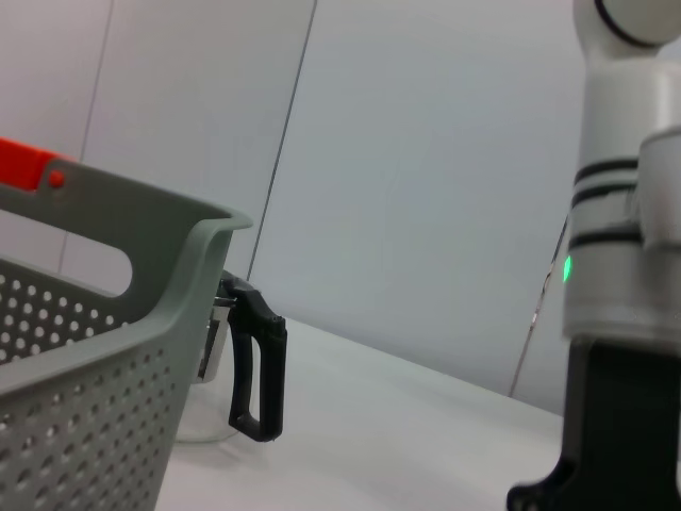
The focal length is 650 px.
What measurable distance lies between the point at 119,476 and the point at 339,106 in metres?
0.671

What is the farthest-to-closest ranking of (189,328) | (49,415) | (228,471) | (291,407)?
1. (291,407)
2. (228,471)
3. (189,328)
4. (49,415)

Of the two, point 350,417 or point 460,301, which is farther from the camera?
point 460,301

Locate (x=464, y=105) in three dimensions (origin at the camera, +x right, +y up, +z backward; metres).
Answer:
(0.162, 0.190, -0.807)

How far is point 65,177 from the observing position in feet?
1.112

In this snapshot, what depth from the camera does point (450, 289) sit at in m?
0.830

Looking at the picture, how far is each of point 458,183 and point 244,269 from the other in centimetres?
31.5

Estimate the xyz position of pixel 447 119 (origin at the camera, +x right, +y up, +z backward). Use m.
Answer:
(0.142, 0.175, -0.814)

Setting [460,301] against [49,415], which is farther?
[460,301]

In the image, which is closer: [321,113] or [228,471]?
[228,471]

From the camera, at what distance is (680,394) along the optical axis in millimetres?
298

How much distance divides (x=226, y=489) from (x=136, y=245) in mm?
188

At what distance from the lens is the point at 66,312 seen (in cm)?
34.3

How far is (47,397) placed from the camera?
0.183m

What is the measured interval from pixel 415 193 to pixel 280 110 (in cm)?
21.2

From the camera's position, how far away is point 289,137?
2.863 feet

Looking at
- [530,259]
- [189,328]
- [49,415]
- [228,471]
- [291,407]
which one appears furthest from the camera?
[530,259]

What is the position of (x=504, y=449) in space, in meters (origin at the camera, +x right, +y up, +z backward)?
(0.164, -0.183, -0.626)

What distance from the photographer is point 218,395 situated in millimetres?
562

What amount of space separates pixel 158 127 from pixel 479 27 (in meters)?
0.413

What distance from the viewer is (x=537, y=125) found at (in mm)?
785

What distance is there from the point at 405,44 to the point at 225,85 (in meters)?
0.242

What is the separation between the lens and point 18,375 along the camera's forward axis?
0.162 m
